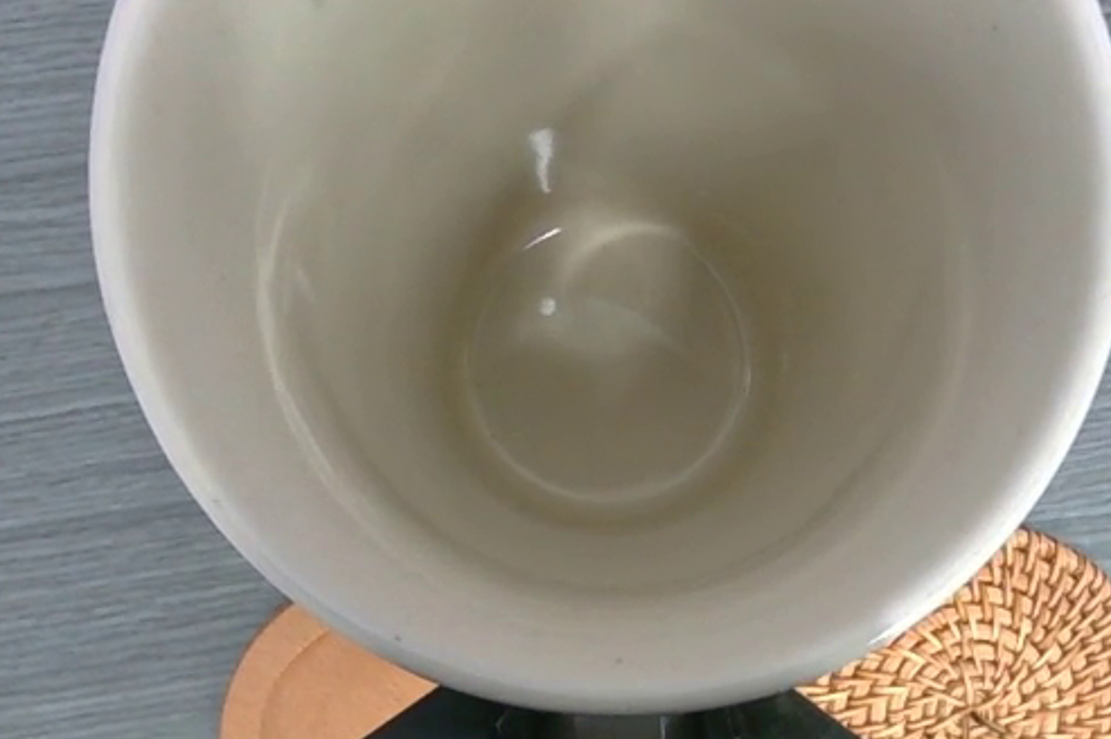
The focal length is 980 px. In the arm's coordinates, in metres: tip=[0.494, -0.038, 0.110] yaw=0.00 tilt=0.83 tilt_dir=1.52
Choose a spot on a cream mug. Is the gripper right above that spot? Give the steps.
Cream mug: at (692, 314)
Spot straight below the gripper: (614, 617)
Offset right in the image ≈ 0.015 m
Offset up in the image ≈ 0.050 m
Image right, in the arm's axes = (cos(yaw), sin(yaw)) = (cos(0.00), sin(0.00)) = (1.000, 0.000)
Image up, in the arm's axes = (-sin(yaw), cos(yaw)) = (0.000, 1.000)
Move = offset right * image right + offset up * image up = 0.015 * (1.000, 0.000) + 0.050 * (0.000, 1.000) = (0.015, 0.050) m
Target = tip + move = (0.494, -0.038) + (0.015, 0.050) = (0.509, 0.012) m
Distance to move = sqrt(0.015^2 + 0.050^2) = 0.052 m
Lined up (within 0.02 m)? 0.052 >= 0.02, so no
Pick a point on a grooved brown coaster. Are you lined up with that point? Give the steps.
Grooved brown coaster: at (1017, 674)
Spot straight below the gripper: (614, 617)
Offset right in the image ≈ 0.104 m
Offset up in the image ≈ -0.029 m
Image right, in the arm's axes = (cos(yaw), sin(yaw)) = (cos(0.00), sin(0.00)) = (1.000, 0.000)
Image up, in the arm's axes = (-sin(yaw), cos(yaw)) = (0.000, 1.000)
Move = offset right * image right + offset up * image up = 0.104 * (1.000, 0.000) + (-0.029) * (0.000, 1.000) = (0.104, -0.029) m
Target = tip + move = (0.494, -0.038) + (0.104, -0.029) = (0.598, -0.067) m
Distance to move = sqrt(0.104^2 + (-0.029)^2) = 0.108 m
Lined up (within 0.02 m)? 0.108 >= 0.02, so no
